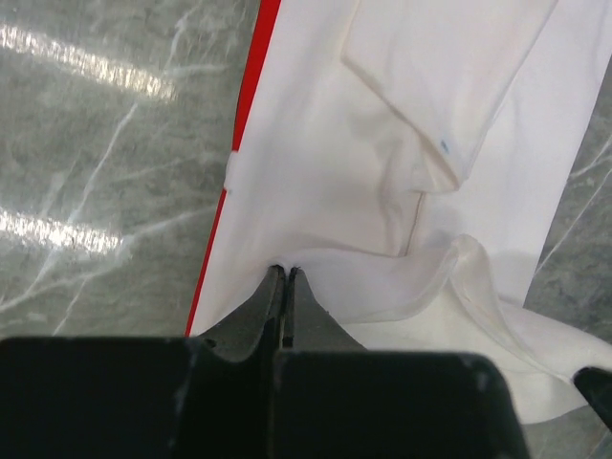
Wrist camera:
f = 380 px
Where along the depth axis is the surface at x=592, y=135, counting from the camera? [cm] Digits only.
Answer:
27.5
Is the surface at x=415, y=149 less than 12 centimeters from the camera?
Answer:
No.
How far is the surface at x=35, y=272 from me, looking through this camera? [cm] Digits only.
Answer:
18.8
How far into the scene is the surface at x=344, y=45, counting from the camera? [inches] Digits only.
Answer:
7.7
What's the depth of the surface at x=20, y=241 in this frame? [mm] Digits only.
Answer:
183
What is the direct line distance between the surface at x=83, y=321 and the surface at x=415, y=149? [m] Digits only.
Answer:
0.209
